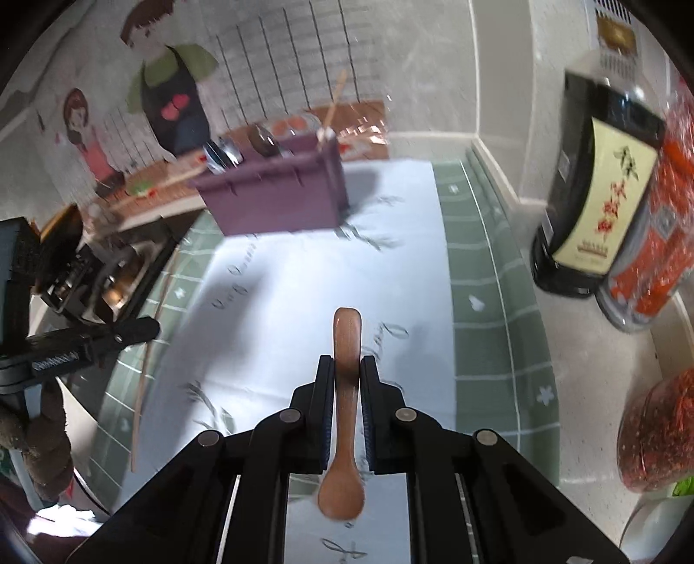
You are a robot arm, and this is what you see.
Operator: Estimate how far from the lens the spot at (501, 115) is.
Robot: 8.8 in.
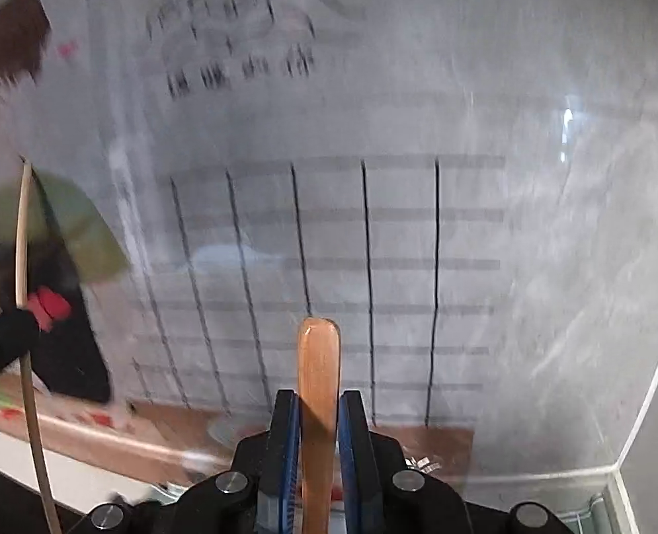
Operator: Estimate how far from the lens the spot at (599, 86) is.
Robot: 7.0 in.
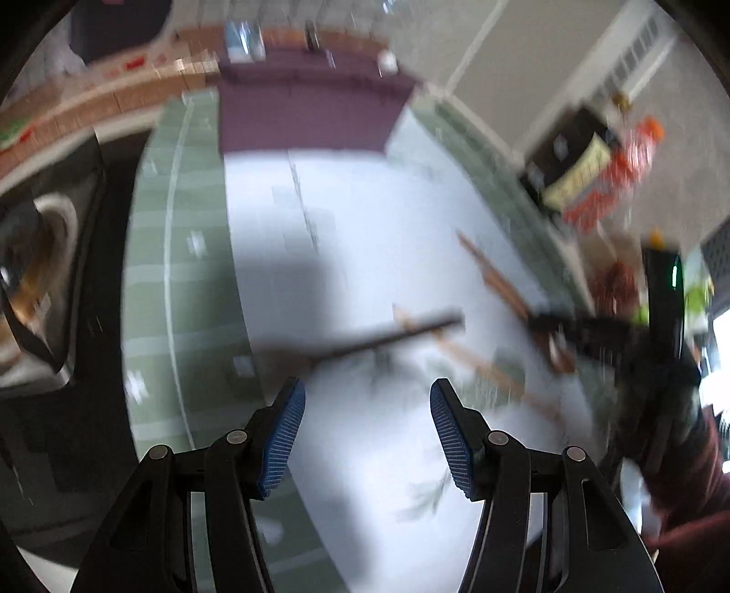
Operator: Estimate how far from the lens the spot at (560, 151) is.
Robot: 10.8 in.
